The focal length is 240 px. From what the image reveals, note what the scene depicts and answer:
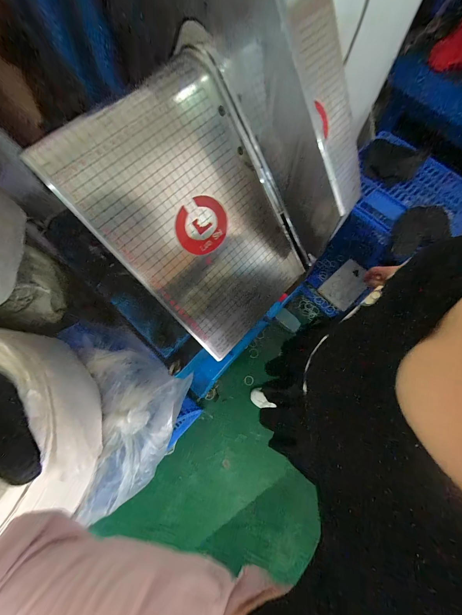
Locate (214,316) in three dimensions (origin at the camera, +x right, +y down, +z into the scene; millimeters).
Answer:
(-27, 16, 380)

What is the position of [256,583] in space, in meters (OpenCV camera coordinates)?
(0.021, 0.226, 0.189)

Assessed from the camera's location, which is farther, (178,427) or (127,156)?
(178,427)

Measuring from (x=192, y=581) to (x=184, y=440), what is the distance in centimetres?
106.0

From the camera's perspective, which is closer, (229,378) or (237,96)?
(237,96)

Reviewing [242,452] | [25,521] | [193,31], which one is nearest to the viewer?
[25,521]

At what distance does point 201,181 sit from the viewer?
12.51 inches

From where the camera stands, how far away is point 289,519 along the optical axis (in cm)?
100.4

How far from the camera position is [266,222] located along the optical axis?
0.389 meters

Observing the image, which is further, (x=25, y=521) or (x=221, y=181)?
(x=221, y=181)

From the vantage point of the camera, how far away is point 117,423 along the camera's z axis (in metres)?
0.571

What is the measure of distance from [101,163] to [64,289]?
0.567m

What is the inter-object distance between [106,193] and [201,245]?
129 millimetres

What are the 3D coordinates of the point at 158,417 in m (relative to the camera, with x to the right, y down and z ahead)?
(-0.179, 0.273, 0.576)

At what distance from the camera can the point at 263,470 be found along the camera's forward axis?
1085 millimetres

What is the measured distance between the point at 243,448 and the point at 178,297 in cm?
105.8

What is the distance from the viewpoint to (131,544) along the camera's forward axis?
0.234m

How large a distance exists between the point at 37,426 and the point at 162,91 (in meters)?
0.500

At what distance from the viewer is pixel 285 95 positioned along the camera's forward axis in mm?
277

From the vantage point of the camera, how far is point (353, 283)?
129.7cm

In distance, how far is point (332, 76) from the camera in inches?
14.74

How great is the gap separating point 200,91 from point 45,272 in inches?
24.44

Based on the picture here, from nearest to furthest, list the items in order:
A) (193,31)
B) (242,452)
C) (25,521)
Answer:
(25,521) → (193,31) → (242,452)
